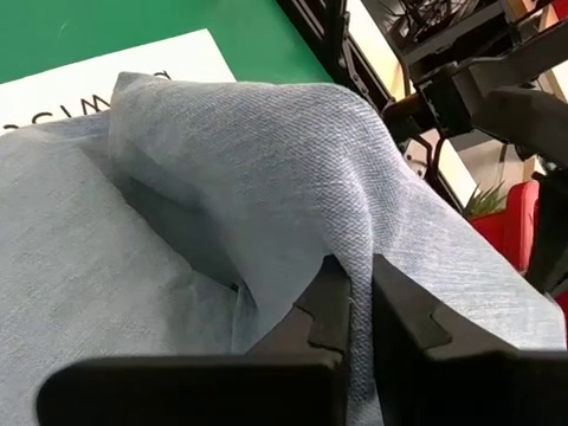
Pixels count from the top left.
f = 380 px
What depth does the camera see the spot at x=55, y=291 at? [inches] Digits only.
8.9
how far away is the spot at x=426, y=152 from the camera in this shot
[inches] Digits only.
22.0
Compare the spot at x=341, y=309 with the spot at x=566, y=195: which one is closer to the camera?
spot at x=341, y=309
